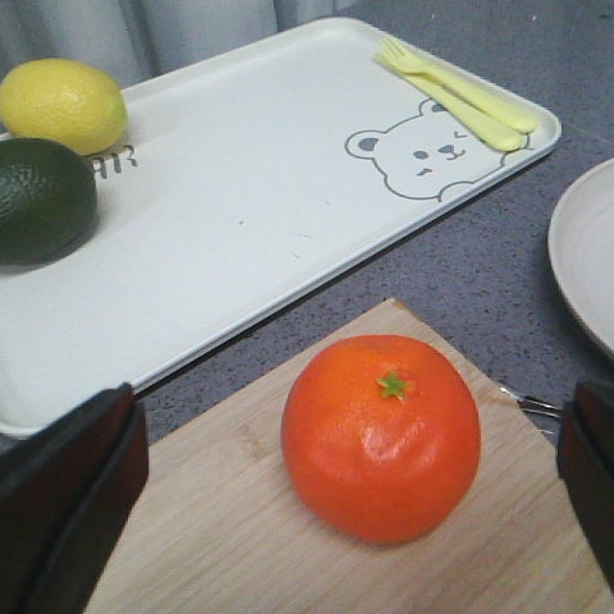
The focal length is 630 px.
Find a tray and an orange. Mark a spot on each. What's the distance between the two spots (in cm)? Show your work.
Tray: at (262, 192), depth ≈ 39.8 cm
Orange: at (383, 436), depth ≈ 20.3 cm
Offset in the image plane ≈ 12.5 cm
Depth offset = 39.8 − 20.3 = 19.5 cm
Straight-line distance = √(offset in the image plane² + depth offset²) = √(12.5² + 19.5²) = 23.2 cm
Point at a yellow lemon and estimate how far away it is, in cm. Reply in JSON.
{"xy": [63, 105], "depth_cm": 39.0}
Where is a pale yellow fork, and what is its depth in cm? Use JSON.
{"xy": [484, 100], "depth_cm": 44.4}
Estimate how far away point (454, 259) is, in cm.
35.1
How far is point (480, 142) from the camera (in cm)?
42.4
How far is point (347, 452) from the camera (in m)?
0.204
